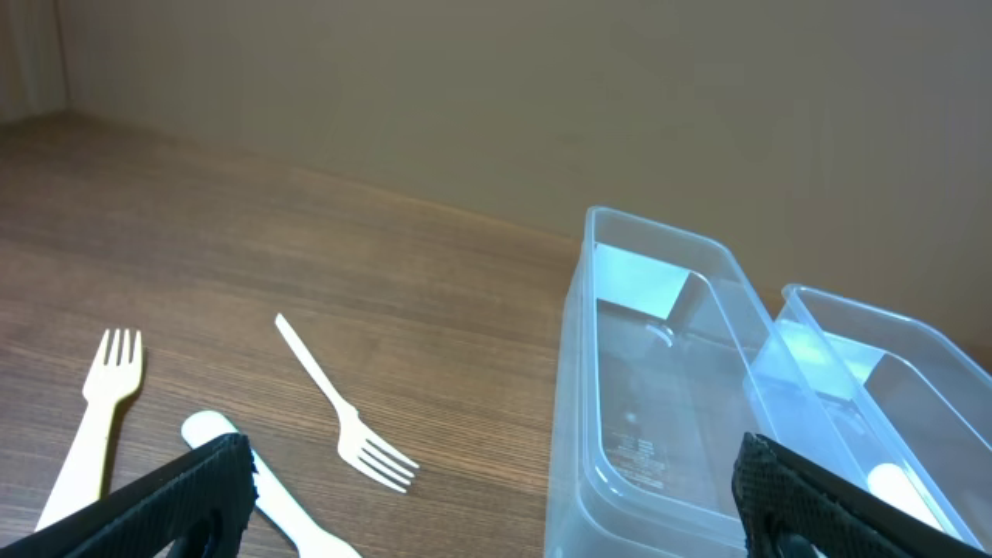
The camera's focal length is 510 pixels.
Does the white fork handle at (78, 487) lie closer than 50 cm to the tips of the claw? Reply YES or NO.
YES
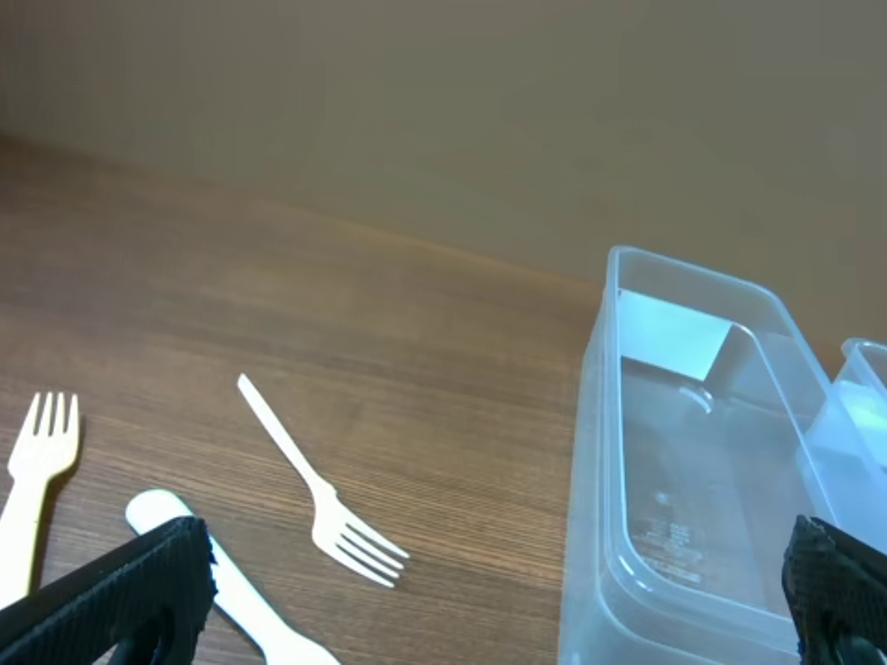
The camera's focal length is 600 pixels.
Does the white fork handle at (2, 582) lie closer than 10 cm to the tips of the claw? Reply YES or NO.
NO
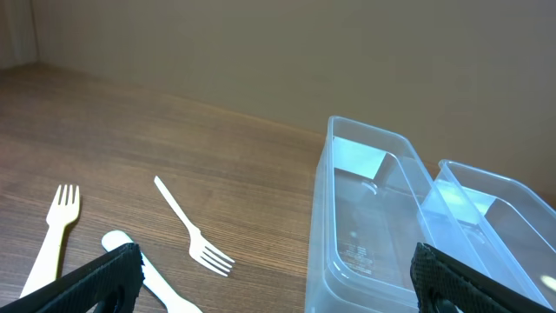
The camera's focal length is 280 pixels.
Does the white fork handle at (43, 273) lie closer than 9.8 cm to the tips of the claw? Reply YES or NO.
NO
